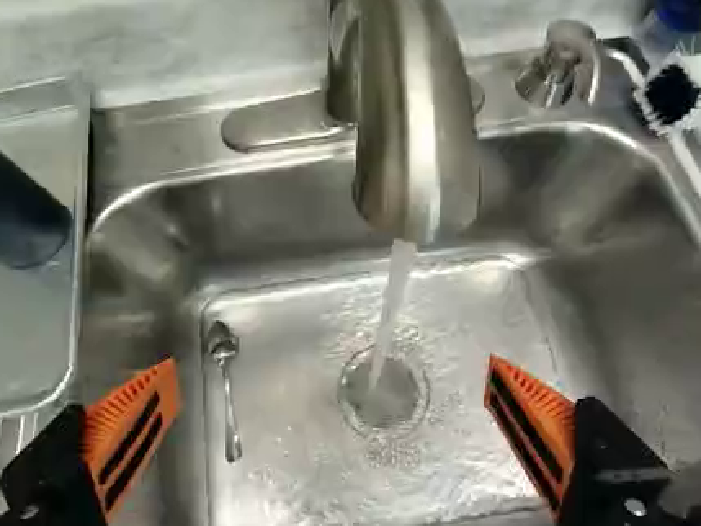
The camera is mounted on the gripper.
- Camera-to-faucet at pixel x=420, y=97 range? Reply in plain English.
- Measured from the camera, the faucet at pixel x=420, y=97 is 14.5 centimetres away.
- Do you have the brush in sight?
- Yes.
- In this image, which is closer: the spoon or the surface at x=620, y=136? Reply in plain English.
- Comparing the spoon and the surface at x=620, y=136, the smaller distance from the camera belongs to the surface at x=620, y=136.
